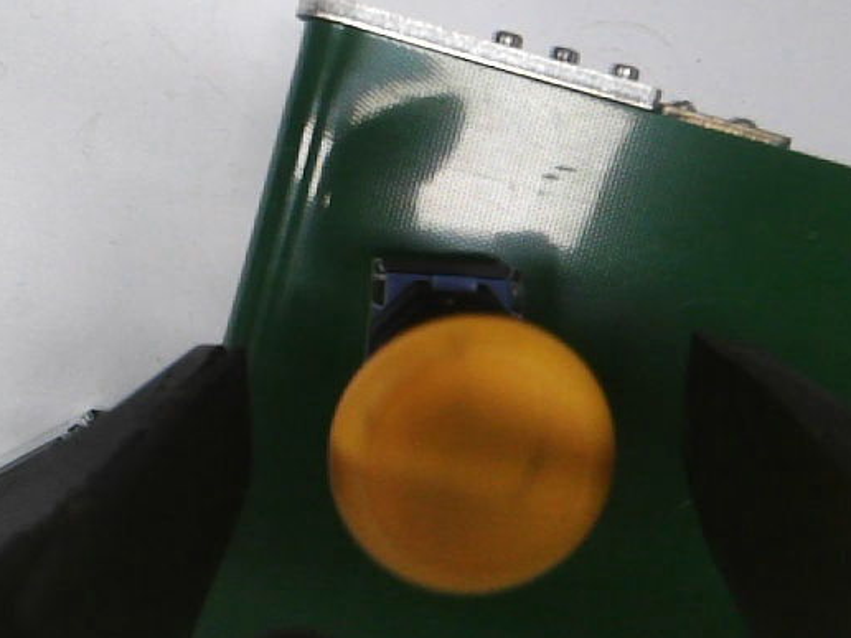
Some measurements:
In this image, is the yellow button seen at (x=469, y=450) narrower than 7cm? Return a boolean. true
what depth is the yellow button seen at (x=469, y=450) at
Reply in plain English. The z-distance from the camera to the yellow button seen at (x=469, y=450) is 10.6cm.
